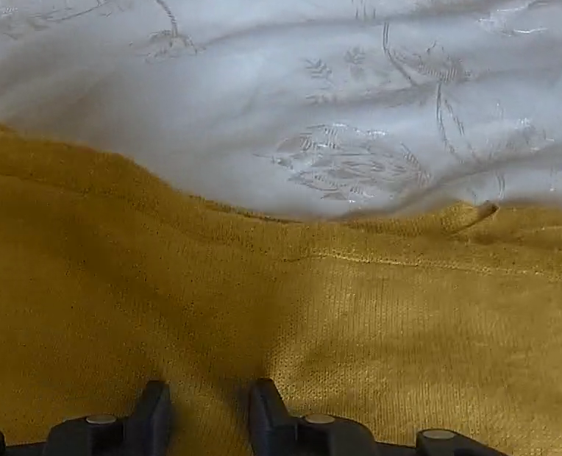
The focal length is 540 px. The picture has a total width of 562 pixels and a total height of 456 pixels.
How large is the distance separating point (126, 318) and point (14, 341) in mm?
34

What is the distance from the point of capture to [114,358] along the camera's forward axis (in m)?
0.143

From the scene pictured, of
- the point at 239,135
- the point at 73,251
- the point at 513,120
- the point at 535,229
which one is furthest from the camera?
the point at 513,120

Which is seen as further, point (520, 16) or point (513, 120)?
point (520, 16)

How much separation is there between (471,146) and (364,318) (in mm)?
120

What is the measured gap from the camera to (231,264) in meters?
0.169

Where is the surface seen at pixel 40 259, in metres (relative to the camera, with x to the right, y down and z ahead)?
(-0.075, 0.009, 0.160)

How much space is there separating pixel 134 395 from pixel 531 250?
144 mm

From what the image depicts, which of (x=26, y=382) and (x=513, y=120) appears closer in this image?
(x=26, y=382)

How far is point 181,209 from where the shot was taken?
0.176 metres

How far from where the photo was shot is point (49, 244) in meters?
0.164

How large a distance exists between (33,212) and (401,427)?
5.21 inches

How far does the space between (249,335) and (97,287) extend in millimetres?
48

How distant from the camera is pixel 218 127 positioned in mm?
233

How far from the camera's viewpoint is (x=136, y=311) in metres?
0.154

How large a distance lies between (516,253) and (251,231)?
0.308 feet

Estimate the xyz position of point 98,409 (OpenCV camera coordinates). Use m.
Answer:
(-0.047, 0.047, 0.132)

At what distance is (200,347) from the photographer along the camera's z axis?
148 mm

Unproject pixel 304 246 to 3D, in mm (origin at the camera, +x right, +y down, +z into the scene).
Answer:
(8, 6, 177)

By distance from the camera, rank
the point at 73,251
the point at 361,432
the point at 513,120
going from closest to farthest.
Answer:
the point at 361,432, the point at 73,251, the point at 513,120

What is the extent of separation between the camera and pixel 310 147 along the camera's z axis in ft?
0.744

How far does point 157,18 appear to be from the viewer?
0.288m

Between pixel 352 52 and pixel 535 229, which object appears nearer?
pixel 535 229
